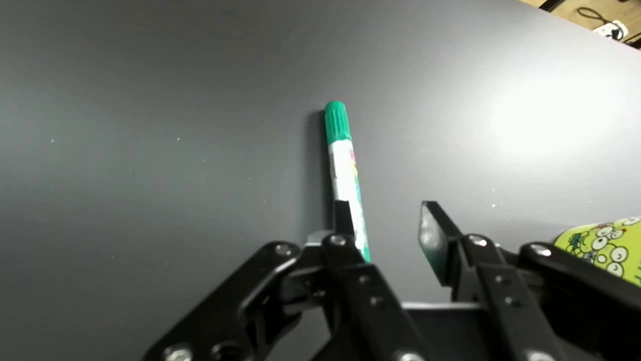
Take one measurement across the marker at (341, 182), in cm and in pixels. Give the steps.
Real size: about 1.7 cm
Opposite edges: (332, 184), (358, 180)
Size in the image = sqrt((358 - 332)^2 + (184 - 180)^2) = 26 px
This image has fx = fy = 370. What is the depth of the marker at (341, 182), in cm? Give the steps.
Depth = focal length * real size / size in the image = 370 * 1.7 / 26 = 24.2 cm
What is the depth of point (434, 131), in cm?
29.4
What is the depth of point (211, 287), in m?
0.22
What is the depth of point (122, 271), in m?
0.21
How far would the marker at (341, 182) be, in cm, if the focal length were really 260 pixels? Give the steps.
Depth = focal length * real size / size in the image = 260 * 1.7 / 26 = 17.0 cm
